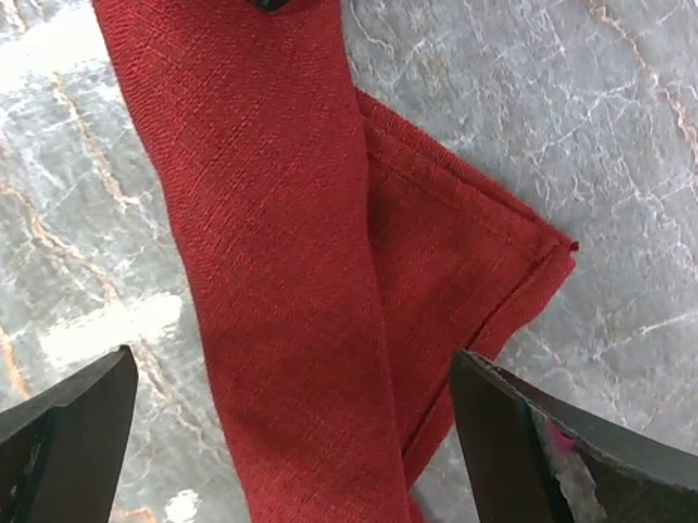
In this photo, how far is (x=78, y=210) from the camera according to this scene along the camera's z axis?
0.178 m

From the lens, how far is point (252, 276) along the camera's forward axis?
14.2 centimetres

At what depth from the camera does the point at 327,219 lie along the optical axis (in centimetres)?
14.7

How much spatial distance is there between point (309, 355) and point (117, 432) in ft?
0.162

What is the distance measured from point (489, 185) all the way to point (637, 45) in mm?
57

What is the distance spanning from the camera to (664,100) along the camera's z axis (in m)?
0.183

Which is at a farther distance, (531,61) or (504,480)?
(531,61)

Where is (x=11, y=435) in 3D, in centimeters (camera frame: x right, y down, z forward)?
(-5.3, 2.7, 8.6)

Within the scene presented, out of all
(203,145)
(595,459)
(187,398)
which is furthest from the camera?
(187,398)

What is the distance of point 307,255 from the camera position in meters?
0.144

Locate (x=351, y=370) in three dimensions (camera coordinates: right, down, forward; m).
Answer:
(0.000, 0.028, 0.150)

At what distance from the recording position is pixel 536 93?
18.0cm

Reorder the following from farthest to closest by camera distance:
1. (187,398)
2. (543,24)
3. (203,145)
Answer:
(187,398) → (543,24) → (203,145)

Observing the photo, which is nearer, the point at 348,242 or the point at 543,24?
the point at 348,242

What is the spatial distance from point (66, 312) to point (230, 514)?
95mm

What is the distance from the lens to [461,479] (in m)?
0.210

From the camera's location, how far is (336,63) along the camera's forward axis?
6.16 inches

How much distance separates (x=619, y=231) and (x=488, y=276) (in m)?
0.044

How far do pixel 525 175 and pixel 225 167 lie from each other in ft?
0.314

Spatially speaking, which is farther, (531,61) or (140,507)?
(140,507)

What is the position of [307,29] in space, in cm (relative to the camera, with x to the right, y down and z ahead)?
(-1.1, -5.9, 15.1)

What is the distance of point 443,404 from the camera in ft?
0.651

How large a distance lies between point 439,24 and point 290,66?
5.3cm
